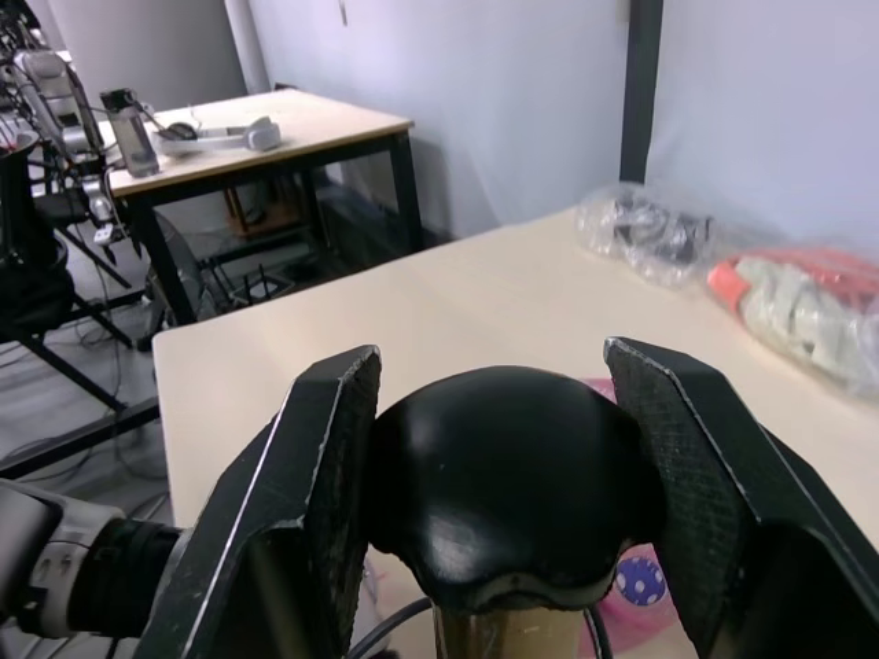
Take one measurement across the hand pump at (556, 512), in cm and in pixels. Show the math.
Actual span ≈ 4.2 cm
Opposite edges: (366, 512), (664, 512)
Span in the image = 664 - 366 = 298 px
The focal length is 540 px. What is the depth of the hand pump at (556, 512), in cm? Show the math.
Depth = focal length × actual span / span in the image = 540 × 4.2 / 298 = 7.6 cm
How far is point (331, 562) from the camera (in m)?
0.064
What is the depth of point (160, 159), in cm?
131.6
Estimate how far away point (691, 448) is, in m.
0.067
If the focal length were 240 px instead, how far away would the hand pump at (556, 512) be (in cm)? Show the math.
Depth = focal length × actual span / span in the image = 240 × 4.2 / 298 = 3.4 cm
